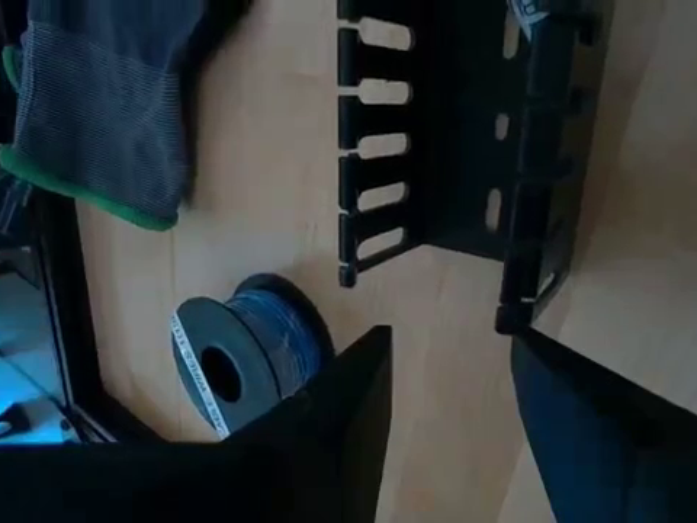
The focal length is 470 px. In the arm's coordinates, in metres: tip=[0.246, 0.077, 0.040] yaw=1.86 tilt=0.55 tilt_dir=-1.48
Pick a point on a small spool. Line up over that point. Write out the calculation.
Small spool: pixel (244, 369)
Spot straight below the gripper: (526, 293)
Offset right in the image ≈ -0.102 m
Offset up in the image ≈ -0.039 m
Image right, in the arm's axes = (cos(yaw), sin(yaw)) = (cos(1.86), sin(1.86)) = (-0.285, 0.958)
Image up, in the arm's axes = (-sin(yaw), cos(yaw)) = (-0.958, -0.285)
Move = offset right × image right + offset up × image up = -0.102 × (-0.285, 0.958) + (-0.039) × (-0.958, -0.285) = (0.066, -0.087) m
Goal = tip + move = (0.246, 0.077) + (0.066, -0.087) = (0.312, -0.010) m
Length of the move = √(0.066² + (-0.087)²) = 0.109 m
Lined up to begin with (within 0.02 m)? 0.109 ≥ 0.02, so no
